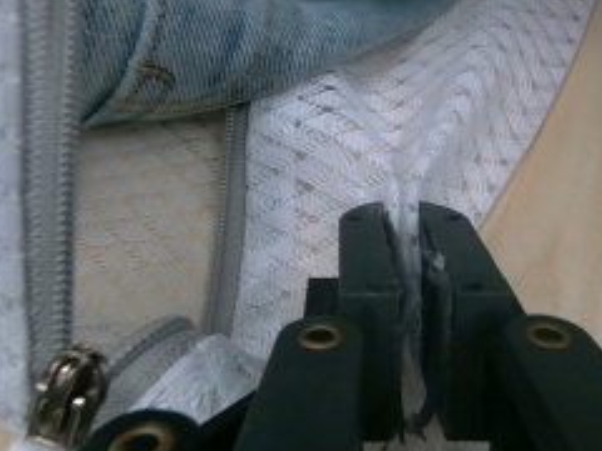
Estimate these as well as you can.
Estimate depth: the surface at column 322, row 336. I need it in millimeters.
69 millimeters
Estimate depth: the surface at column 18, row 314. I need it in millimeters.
92 millimeters
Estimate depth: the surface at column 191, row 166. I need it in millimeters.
120 millimeters
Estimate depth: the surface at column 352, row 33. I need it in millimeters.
114 millimeters
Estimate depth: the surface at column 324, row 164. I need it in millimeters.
103 millimeters
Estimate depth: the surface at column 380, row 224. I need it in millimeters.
92 millimeters
